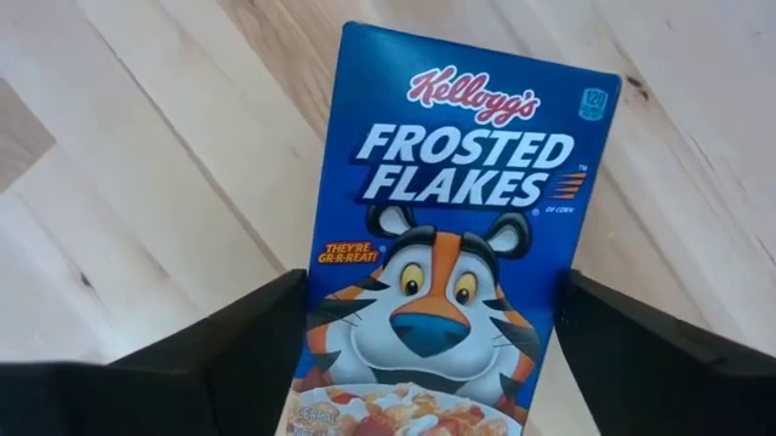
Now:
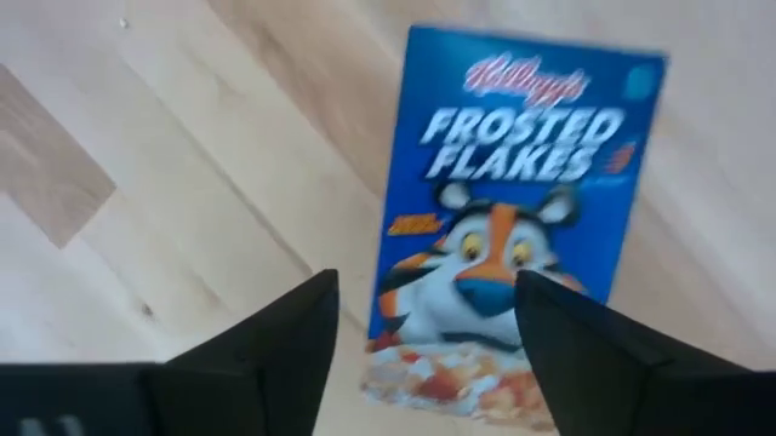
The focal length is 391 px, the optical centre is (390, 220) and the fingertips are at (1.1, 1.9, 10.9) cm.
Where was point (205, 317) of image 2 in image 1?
[151, 292]
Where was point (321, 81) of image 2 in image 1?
[294, 42]
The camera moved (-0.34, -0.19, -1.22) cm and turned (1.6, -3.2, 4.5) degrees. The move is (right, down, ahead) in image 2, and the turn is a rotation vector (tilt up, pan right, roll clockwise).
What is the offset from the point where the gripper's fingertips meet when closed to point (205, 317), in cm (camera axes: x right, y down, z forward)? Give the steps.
Same point in image 1: (151, 292)
Lens distortion: small
Without the rotation = (151, 292) rotated by (-1.6, 3.2, -4.5) degrees = (185, 318)
Disparity in x = 185 - 205 = -20 px
Pixels from centre = 185 - 390 = -205 px
Depth = (focal length * move right - pixels from centre * move ahead) / disparity = (391 * (-0.34) - (-205) * (-1.22)) / (-20) = (-132.94 - 250.1) / (-20) = -383.04 / (-20) = 19.2 cm
Right of the camera = (x - centre x) * depth / focal length = (205 - 390) * 19.2 / 391 = -9.1 cm
Down from the camera = (y - centre y) * depth / focal length = (317 - 220) * 19.2 / 391 = 4.8 cm
From the fingertips = (right, down, depth) - fingertips = (-9.1, 4.8, 19.2) - (1.1, 1.9, 10.9) = (-10.2, 2.9, 8.3) cm
Would closing now pinch that exact spot? no
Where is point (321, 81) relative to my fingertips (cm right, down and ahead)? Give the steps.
Same point in image 1: (294, 42)
Lens distortion: small
Without the rotation = (294, 42) rotated by (-1.6, 3.2, -4.5) degrees = (305, 64)
Disparity in y = 64 - 81 = -17 px
Pixels from centre = 64 - 220 = -156 px
Depth = (focal length * move down - pixels from centre * move ahead) / disparity = (391 * (-0.19) - (-156) * (-1.22)) / (-17) = (-74.29 - 190.32) / (-17) = -264.61 / (-17) = 15.6 cm
Right of the camera = (x - centre x) * depth / focal length = (321 - 390) * 15.6 / 391 = -2.8 cm
Down from the camera = (y - centre y) * depth / focal length = (81 - 220) * 15.6 / 391 = -5.5 cm
From the fingertips = (right, down, depth) - fingertips = (-2.8, -5.5, 15.6) - (1.1, 1.9, 10.9) = (-3.9, -7.4, 4.7) cm
Would closing now pinch that exact spot? no
